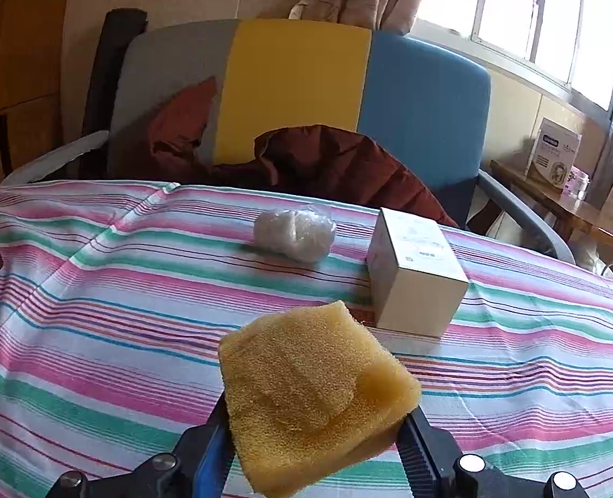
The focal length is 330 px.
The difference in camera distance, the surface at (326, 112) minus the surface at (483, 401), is 0.676 m.
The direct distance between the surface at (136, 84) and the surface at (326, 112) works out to 0.595 m.
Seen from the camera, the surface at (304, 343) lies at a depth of 0.108 m.
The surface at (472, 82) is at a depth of 0.802 m.
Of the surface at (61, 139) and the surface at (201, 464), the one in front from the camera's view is the surface at (201, 464).
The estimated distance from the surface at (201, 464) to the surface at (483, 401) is 0.174 m.
